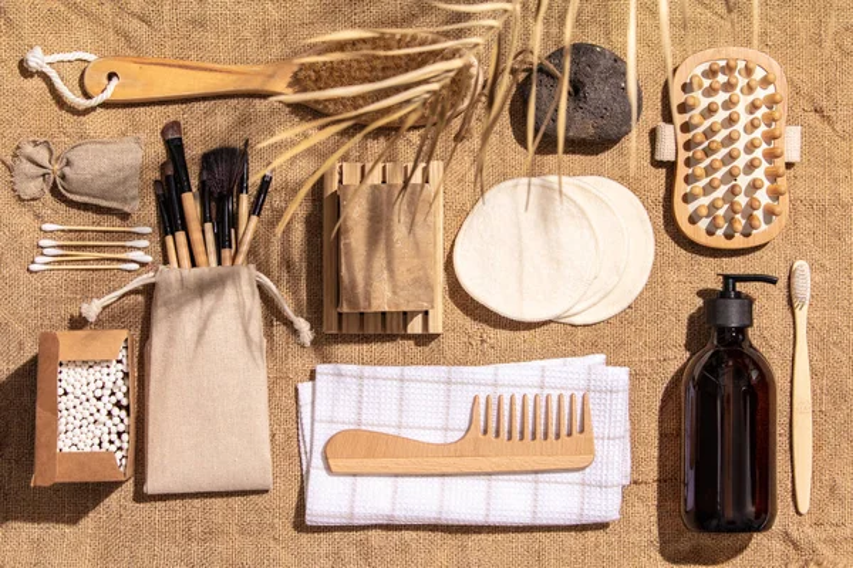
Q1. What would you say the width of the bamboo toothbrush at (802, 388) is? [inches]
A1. 0.5in.

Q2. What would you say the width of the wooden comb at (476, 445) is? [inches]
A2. 2.0in.

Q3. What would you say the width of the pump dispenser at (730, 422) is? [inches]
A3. 2.5in.

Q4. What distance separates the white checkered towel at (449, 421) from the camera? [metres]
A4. 0.941m.

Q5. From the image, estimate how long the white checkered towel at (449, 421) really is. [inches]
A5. 9.1in.

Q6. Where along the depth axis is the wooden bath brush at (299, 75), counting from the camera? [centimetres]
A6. 93.6cm.

